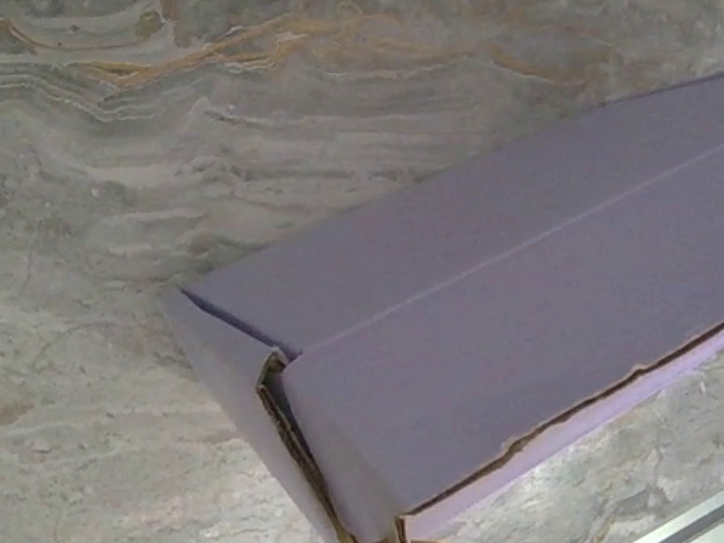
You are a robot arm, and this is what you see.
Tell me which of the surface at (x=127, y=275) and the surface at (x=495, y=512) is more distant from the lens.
surface at (x=495, y=512)
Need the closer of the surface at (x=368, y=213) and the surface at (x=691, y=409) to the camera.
surface at (x=368, y=213)
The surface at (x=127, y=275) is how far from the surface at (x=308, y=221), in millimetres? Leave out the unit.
66
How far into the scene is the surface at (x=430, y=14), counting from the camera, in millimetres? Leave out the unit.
263
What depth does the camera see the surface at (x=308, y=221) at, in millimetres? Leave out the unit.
253
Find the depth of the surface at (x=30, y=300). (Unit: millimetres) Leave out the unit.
223
